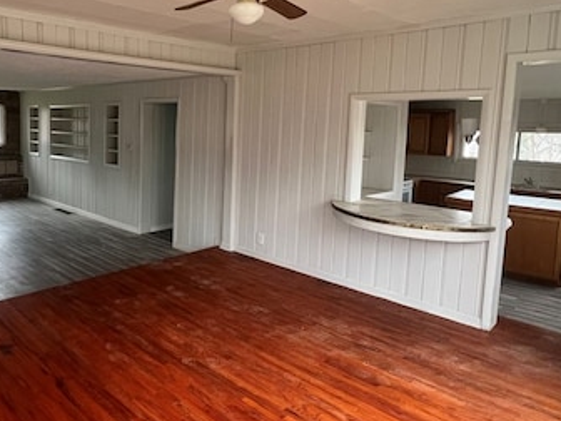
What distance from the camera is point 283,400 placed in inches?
106

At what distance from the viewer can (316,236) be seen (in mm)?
4754

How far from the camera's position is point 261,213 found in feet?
16.9

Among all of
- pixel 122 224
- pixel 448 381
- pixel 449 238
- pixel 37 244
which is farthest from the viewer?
pixel 122 224

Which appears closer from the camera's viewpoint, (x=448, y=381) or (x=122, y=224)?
(x=448, y=381)

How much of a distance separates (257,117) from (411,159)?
410cm

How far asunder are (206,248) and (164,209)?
1.77 m

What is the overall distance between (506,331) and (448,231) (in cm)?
91

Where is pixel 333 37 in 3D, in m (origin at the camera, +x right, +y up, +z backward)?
(0.48, 1.71, -4.25)

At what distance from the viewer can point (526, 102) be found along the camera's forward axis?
24.4 ft

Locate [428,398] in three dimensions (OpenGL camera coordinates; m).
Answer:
(0.81, -1.07, -2.90)

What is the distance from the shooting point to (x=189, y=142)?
19.0ft

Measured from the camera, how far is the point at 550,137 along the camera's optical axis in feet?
24.4

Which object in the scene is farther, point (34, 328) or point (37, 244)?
point (37, 244)

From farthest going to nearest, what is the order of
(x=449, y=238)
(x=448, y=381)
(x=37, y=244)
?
(x=37, y=244)
(x=449, y=238)
(x=448, y=381)

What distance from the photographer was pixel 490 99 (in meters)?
3.71

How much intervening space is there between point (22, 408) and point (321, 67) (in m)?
3.81

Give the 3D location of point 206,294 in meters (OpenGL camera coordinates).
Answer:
(-0.73, -0.76, -4.08)

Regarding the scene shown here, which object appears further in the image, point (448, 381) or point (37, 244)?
point (37, 244)

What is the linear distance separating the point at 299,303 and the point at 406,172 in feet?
15.9

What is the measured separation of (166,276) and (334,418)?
239cm

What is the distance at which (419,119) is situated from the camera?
25.4ft

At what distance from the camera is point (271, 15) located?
135 inches
